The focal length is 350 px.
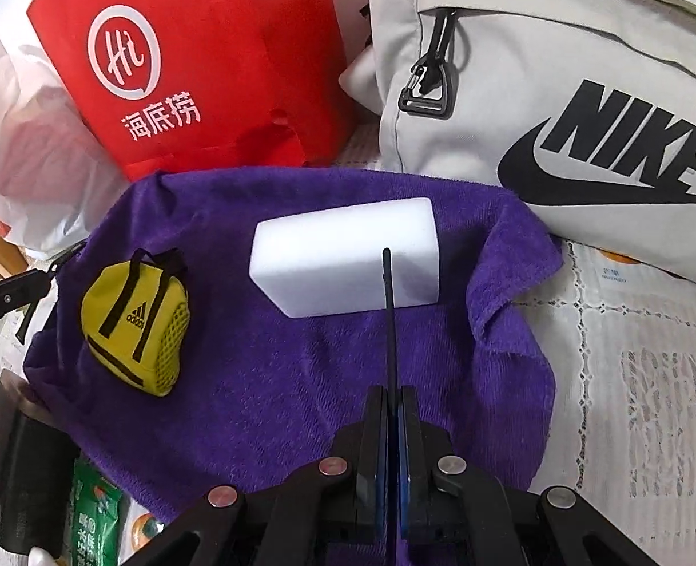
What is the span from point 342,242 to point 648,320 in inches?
6.76

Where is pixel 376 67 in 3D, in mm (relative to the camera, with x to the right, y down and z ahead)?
(14, -141, 199)

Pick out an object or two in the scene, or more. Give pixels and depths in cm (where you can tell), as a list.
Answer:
- green packet (92,529)
- dark box (23,483)
- beige Nike bag (589,105): 12.1 cm
- purple towel (292,386): 17.1 cm
- white foam block (343,254): 14.0 cm

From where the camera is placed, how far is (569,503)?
0.175 feet

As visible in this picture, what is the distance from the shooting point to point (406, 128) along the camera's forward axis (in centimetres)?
18.7

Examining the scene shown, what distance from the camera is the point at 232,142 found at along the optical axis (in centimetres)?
23.4

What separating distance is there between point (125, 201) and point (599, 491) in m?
0.405

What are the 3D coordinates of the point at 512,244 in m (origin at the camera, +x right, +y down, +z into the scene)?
(0.076, -0.019, 0.151)

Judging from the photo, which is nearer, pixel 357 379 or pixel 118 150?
pixel 357 379

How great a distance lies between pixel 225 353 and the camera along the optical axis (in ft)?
0.630

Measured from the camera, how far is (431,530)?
59 millimetres

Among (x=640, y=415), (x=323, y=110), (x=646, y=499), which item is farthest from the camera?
(x=323, y=110)

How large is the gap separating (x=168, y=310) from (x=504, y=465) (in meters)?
0.186

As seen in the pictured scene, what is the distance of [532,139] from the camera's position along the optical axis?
146 mm

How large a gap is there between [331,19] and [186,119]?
13.8 cm

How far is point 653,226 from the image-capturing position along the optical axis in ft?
0.440

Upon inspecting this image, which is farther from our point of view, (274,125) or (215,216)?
(215,216)

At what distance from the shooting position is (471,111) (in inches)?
6.19
